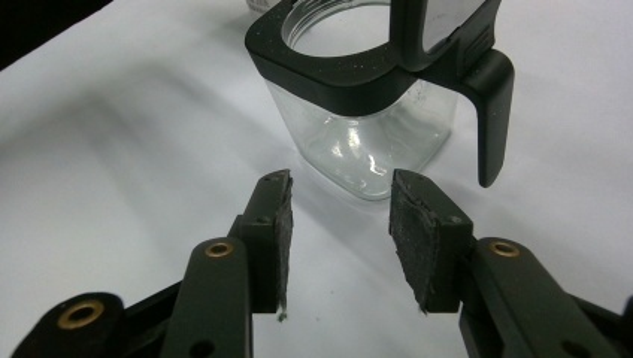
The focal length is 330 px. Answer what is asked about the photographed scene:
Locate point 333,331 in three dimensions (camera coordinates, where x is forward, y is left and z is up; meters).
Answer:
(0.139, -0.008, -0.066)

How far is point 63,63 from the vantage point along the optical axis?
360mm

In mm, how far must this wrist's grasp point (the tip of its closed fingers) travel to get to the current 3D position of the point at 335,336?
66

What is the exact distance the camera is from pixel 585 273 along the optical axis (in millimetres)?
127

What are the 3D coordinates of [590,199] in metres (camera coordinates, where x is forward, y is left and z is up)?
(0.142, -0.121, -0.009)

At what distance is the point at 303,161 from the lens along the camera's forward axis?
0.195 m

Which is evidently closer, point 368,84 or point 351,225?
point 368,84

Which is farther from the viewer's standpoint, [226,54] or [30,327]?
[226,54]

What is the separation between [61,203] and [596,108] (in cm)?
33.6

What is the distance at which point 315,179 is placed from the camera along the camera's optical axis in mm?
185

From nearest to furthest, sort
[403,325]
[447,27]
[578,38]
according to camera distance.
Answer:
[447,27] → [403,325] → [578,38]

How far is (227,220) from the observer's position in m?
0.185

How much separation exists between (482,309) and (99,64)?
1.319 ft

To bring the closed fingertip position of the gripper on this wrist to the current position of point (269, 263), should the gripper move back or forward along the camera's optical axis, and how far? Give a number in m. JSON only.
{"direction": "back", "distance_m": 0.040}

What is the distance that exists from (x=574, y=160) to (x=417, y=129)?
0.246ft

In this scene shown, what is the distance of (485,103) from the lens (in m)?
0.102

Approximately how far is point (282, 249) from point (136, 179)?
7.34 inches

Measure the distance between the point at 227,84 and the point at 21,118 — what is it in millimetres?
224

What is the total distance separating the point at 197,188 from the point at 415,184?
0.153 metres

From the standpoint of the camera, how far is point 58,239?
0.692 feet

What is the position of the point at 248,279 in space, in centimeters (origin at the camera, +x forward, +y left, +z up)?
(6.2, 1.3, -1.9)

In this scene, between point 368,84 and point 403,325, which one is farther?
point 403,325

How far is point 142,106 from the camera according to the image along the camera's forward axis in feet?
0.890

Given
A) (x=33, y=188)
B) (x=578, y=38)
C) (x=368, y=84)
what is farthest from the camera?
(x=33, y=188)

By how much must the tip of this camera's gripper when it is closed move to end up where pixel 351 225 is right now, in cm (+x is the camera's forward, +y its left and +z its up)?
(5.2, -0.9, -1.7)

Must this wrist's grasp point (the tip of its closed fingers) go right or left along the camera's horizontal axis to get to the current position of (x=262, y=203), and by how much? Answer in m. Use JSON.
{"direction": "left", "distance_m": 0.022}

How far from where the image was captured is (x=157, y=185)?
0.215 m
